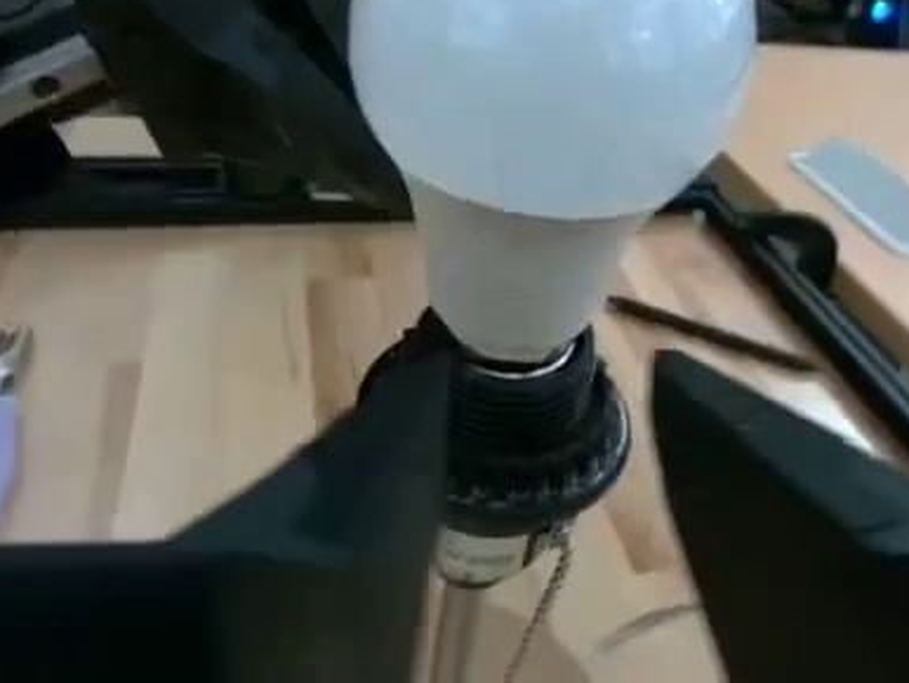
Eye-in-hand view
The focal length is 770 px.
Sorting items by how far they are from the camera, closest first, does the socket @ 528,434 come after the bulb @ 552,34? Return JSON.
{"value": "yes"}
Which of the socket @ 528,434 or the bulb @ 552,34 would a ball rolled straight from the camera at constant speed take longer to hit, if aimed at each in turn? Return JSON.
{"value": "the socket"}
